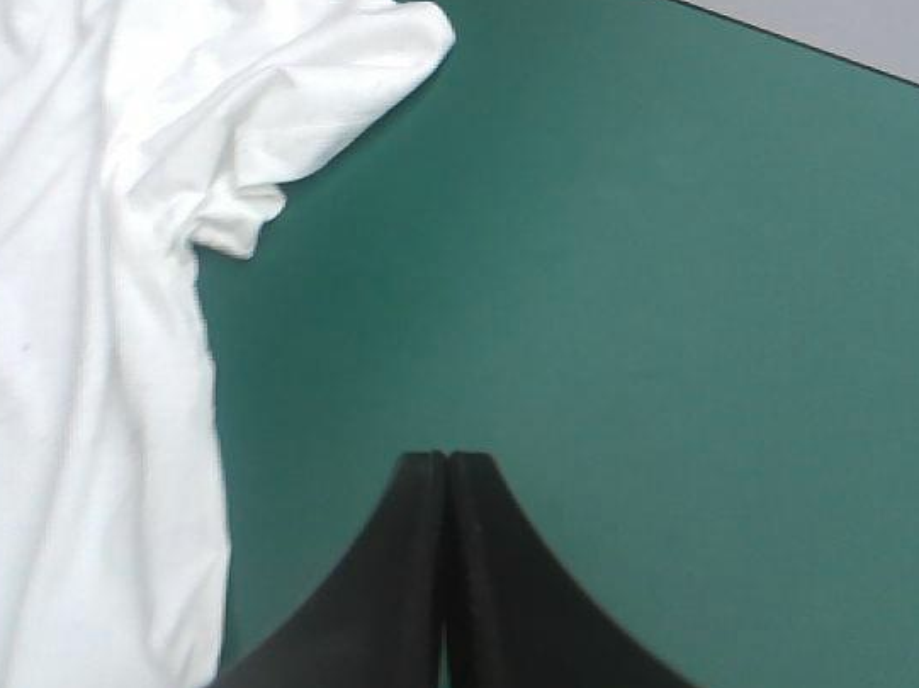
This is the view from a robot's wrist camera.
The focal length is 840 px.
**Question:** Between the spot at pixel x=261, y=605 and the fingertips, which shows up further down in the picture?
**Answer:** The spot at pixel x=261, y=605

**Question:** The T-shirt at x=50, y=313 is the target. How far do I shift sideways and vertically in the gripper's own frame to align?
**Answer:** Left by 16.7 cm / down by 6.3 cm

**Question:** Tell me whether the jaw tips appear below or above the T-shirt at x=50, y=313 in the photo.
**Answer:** Below

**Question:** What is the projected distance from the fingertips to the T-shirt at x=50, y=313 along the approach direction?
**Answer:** 23.1 cm

